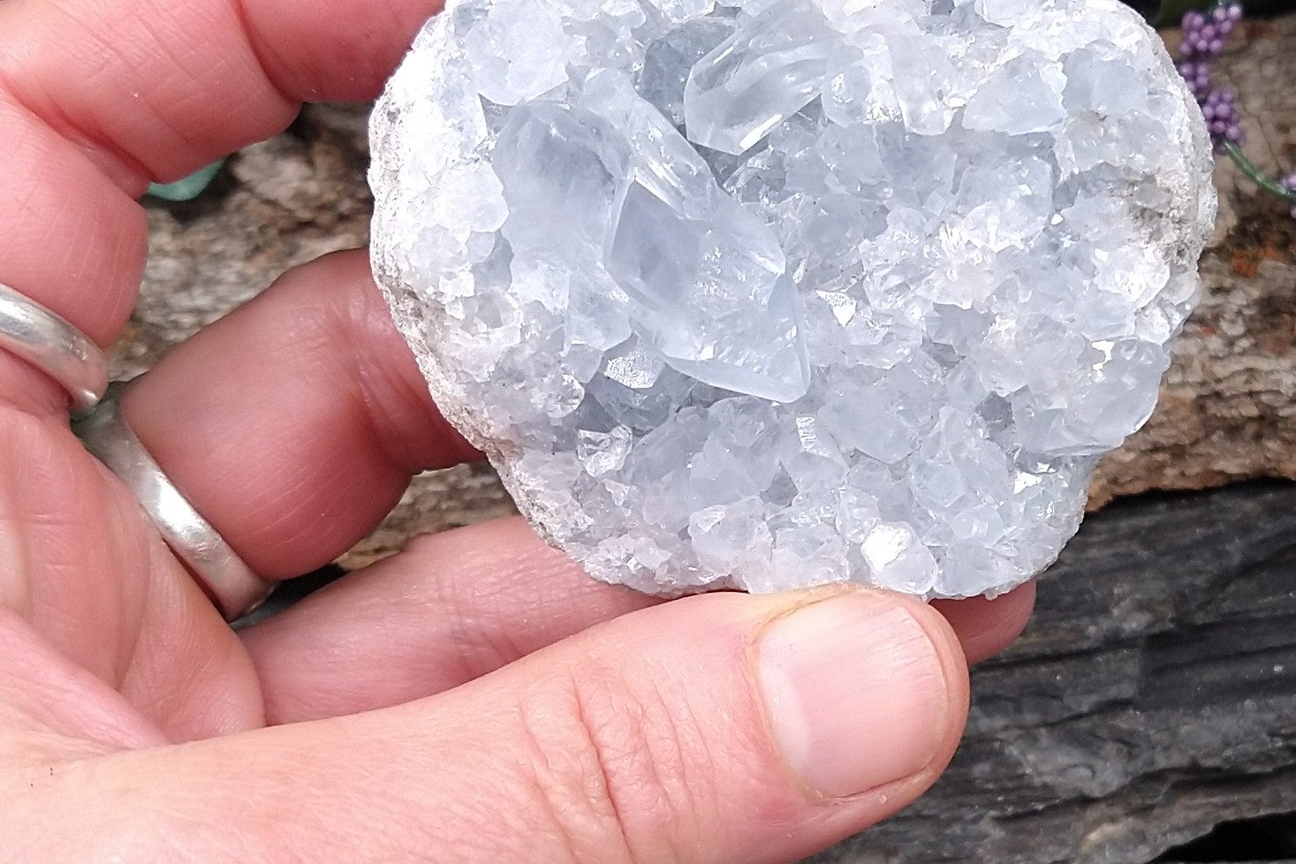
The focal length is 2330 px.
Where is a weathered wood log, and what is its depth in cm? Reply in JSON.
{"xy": [1260, 337], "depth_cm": 25.1}
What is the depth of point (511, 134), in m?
0.176
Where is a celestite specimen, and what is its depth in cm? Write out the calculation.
Pixel: (793, 242)
Edge pixels: (373, 248), (1201, 242)
Span in pixels = √((1201 - 373)² + (248 - 242)²) = 828 px
True span ≈ 6.4 cm
Distance = focal length · true span / span in pixels = 2330 · 6.4 / 828 = 18.0 cm
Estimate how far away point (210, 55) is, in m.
0.216
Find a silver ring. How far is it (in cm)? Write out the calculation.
Pixel: (171, 511)
Edge pixels: (92, 413), (250, 610)
Span in pixels = √((250 - 92)² + (610 - 413)²) = 253 px
True span ≈ 2.4 cm
Distance = focal length · true span / span in pixels = 2330 · 2.4 / 253 = 22.1 cm
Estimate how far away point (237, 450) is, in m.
0.221
